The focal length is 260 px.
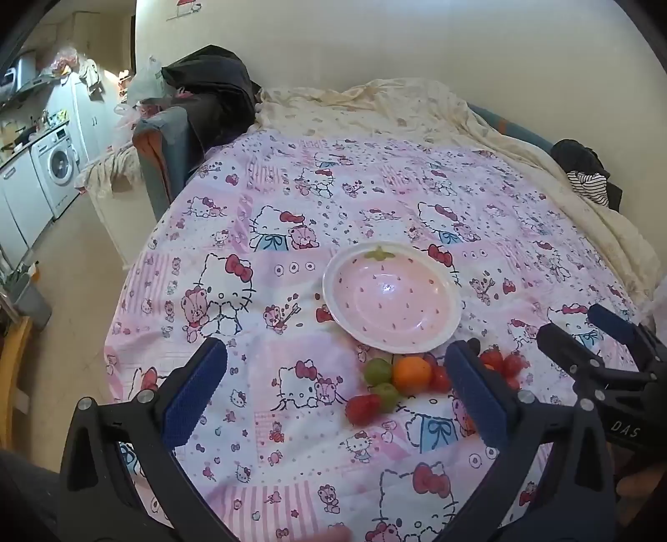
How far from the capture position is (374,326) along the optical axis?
0.325 metres

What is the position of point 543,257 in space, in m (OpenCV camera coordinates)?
(0.453, -0.023, 0.424)

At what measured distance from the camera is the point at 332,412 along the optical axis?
9.06 inches

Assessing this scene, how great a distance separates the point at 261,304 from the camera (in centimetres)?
32.4

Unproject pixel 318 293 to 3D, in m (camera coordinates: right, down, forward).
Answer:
(-0.022, 0.035, 0.342)

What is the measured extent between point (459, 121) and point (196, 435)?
5.238ft

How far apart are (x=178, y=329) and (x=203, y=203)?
23.9 centimetres

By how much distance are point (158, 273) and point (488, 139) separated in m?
1.332

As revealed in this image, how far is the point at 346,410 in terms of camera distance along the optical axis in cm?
22.5

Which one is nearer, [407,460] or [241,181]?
[407,460]

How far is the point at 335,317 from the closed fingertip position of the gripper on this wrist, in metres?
0.168

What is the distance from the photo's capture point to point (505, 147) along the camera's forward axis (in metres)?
0.862

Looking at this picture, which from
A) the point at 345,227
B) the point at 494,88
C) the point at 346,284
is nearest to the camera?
the point at 346,284

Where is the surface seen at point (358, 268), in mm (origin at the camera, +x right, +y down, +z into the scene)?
(35, 2, 388)

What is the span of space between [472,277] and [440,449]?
285 millimetres

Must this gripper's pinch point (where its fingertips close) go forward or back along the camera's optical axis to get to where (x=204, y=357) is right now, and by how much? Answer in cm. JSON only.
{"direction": "back", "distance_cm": 4.3}

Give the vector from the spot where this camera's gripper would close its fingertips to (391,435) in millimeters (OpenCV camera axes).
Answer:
(53, 123, 70)

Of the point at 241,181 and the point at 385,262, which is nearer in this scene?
the point at 385,262

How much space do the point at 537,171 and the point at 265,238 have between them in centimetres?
99.1

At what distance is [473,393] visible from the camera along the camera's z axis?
78 millimetres

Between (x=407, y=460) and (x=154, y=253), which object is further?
(x=154, y=253)

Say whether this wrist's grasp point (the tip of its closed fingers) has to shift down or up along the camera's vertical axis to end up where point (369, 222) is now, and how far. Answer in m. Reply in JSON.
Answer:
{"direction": "up", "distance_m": 0.119}

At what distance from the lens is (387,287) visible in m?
0.376

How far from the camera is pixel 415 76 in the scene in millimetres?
1300

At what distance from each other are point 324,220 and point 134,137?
0.417 m

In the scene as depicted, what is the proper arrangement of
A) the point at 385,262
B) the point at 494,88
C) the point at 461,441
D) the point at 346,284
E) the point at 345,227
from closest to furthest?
the point at 461,441 → the point at 346,284 → the point at 385,262 → the point at 345,227 → the point at 494,88

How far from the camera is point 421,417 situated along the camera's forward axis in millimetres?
216
